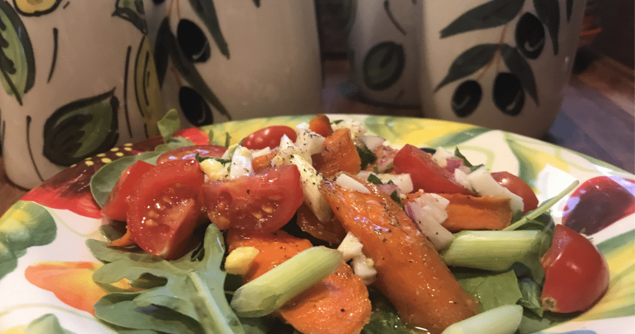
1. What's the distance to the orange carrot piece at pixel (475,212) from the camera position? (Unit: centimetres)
17.5 cm
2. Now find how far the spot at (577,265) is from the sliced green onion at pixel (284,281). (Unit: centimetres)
9.8 cm
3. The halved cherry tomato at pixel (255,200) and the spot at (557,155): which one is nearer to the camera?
the halved cherry tomato at pixel (255,200)
